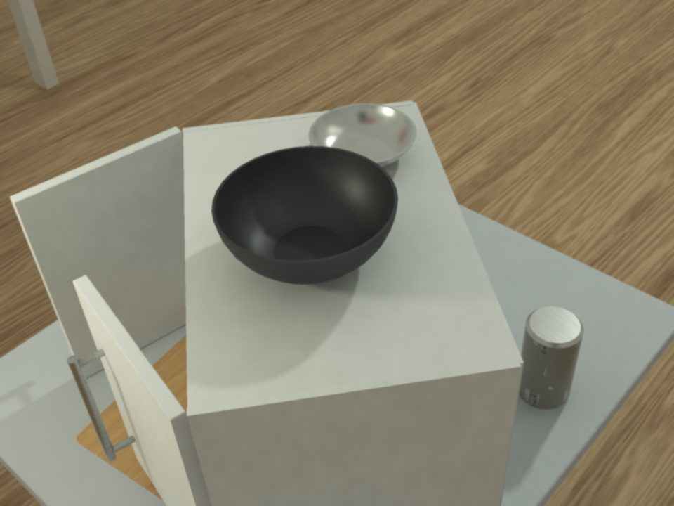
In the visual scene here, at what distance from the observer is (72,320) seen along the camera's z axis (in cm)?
102.6

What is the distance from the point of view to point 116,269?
102.8cm

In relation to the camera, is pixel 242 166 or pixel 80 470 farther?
pixel 80 470

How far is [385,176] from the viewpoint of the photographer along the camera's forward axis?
78.8 centimetres

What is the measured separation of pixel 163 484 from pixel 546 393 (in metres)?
0.459

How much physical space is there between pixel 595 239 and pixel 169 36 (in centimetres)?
178.4

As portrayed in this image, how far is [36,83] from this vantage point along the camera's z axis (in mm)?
2871

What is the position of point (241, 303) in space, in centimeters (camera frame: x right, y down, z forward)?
(-8.8, 4.7, 76.0)

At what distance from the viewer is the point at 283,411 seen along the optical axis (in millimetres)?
682

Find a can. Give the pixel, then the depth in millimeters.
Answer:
[550, 356], 953 millimeters

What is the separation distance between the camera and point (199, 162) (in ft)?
3.049

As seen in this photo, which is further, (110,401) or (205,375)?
(110,401)

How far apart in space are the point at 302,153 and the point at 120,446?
38.5 cm

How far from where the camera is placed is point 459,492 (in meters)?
0.805

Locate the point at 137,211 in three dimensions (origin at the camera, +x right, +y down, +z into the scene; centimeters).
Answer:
(-24.2, -5.0, 100.1)

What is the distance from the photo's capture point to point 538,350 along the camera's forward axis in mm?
955

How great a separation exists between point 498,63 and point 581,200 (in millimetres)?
770

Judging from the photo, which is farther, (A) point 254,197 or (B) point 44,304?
(B) point 44,304
